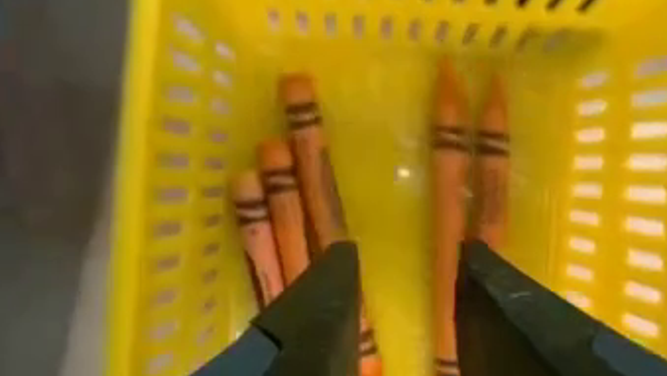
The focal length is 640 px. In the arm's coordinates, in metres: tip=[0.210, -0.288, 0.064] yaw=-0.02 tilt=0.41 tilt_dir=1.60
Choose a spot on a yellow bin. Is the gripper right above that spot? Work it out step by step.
Yellow bin: at (418, 156)
Spot straight below the gripper: (403, 251)
Error right in the image ≈ 0.003 m
Error up in the image ≈ 0.025 m
Image right, in the arm's axes = (cos(yaw), sin(yaw)) = (cos(-0.02), sin(-0.02)) = (1.000, -0.020)
Image up, in the arm's axes = (-sin(yaw), cos(yaw)) = (0.020, 1.000)
Move = error right × image right + error up × image up = 0.003 × (1.000, -0.020) + 0.025 × (0.020, 1.000) = (0.004, 0.025) m
Target = tip + move = (0.210, -0.288) + (0.004, 0.025) = (0.214, -0.263) m
Length of the move = √(0.004² + 0.025²) = 0.025 m
Lined up (within 0.02 m)? 0.025 ≥ 0.02, so no
